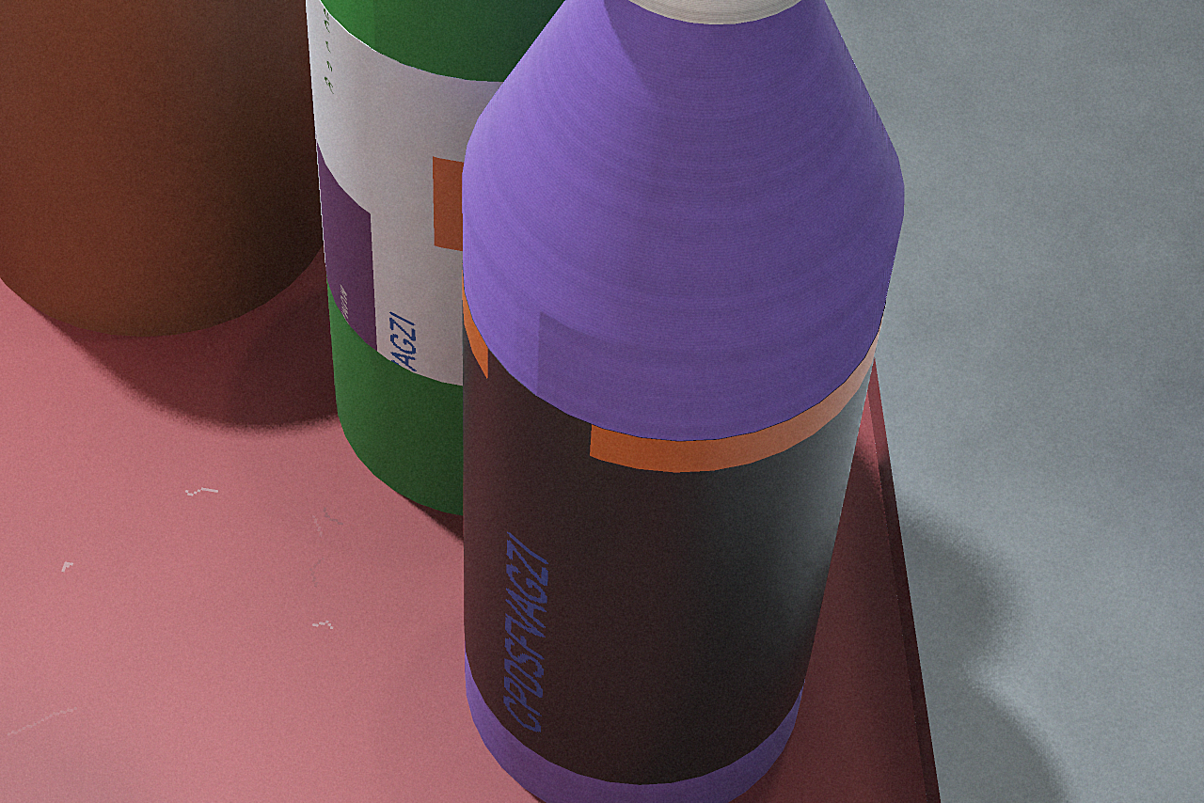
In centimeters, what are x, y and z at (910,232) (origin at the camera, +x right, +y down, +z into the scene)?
(6.1, -3.3, 48.8)

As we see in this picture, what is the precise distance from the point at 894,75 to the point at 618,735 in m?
0.18

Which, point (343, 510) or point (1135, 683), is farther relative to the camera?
point (343, 510)

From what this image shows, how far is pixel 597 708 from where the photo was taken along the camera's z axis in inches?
15.37

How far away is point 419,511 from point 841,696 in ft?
0.28

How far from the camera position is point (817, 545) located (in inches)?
14.70

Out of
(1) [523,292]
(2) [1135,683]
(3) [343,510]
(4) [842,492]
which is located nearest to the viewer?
(1) [523,292]

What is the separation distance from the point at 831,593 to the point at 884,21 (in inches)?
5.41

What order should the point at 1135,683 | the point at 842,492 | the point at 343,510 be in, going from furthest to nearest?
the point at 343,510 > the point at 1135,683 > the point at 842,492

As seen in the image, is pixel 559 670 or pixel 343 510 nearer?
pixel 559 670

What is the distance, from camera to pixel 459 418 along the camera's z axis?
0.43m

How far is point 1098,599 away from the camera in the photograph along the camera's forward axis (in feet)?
1.44

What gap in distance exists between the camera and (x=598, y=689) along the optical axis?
1.266 feet

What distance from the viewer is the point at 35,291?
47.7cm

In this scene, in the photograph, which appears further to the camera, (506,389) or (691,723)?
(691,723)

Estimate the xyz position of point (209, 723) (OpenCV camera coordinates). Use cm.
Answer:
(-6.8, 5.6, 42.9)

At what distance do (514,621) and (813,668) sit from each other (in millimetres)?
77

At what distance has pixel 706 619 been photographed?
36.9 cm

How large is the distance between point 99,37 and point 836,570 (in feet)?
0.53

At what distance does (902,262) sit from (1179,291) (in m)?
0.05

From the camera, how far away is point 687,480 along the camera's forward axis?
0.34m

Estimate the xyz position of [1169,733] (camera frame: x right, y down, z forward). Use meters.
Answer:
(0.097, 0.057, 0.423)

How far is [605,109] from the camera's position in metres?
0.30
